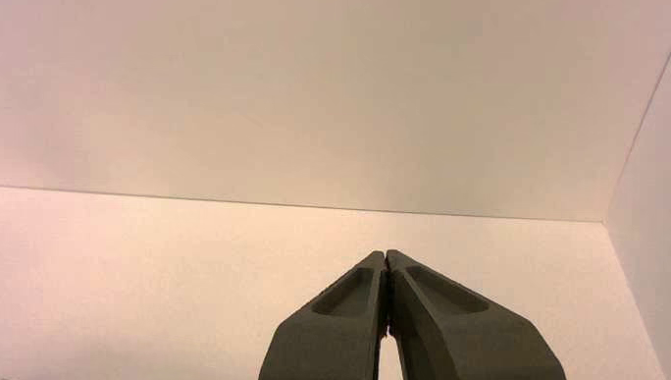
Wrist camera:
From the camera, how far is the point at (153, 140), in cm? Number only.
68.5
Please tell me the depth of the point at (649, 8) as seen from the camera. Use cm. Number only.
43.7
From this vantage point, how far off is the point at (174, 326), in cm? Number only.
54.4
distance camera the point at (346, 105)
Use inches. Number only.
22.8
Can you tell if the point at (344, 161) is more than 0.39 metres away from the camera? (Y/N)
Y.
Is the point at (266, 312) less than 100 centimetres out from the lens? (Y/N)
Y.
